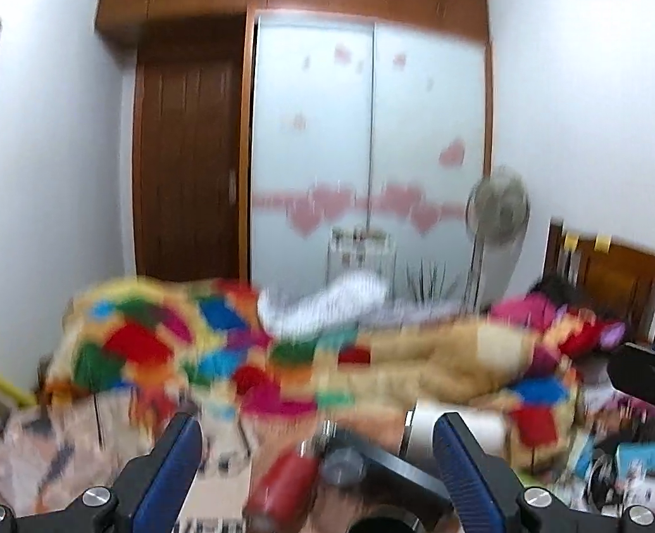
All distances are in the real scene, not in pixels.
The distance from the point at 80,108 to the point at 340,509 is 97 inches.
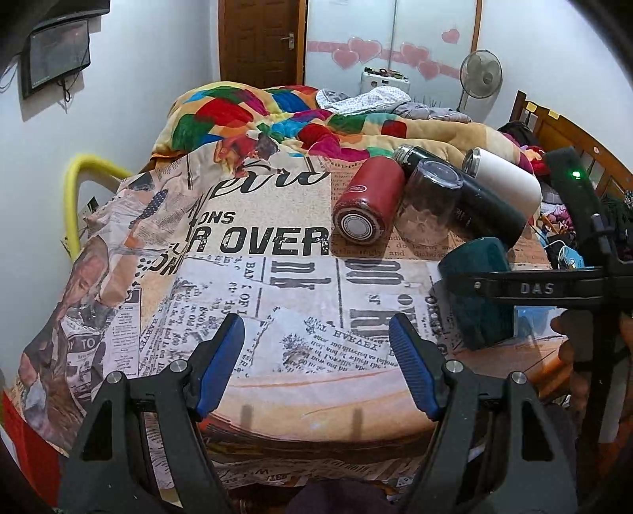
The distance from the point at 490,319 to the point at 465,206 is 6 inches.
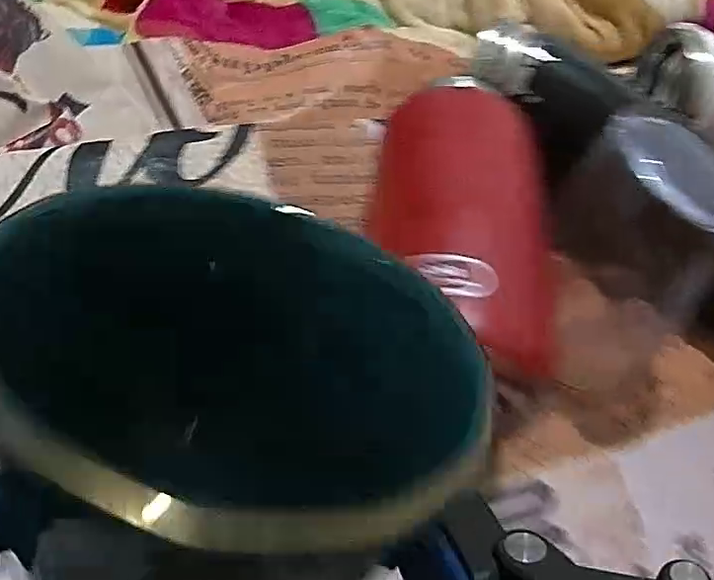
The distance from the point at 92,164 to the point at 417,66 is 12 inches.
